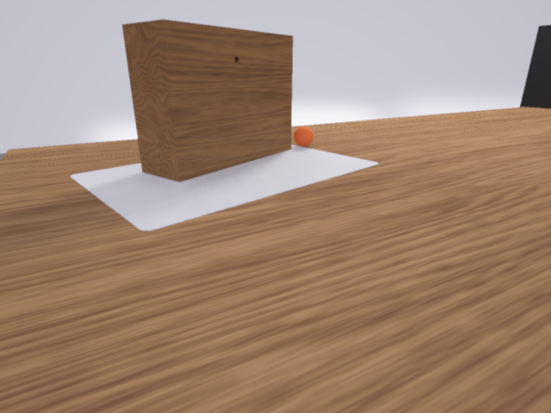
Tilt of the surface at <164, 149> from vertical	0 deg
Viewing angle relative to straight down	69 deg
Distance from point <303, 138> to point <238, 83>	0.155 meters
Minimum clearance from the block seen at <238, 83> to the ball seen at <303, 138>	0.015 meters
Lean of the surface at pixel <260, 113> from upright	0 deg
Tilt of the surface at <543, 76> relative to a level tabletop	90 deg
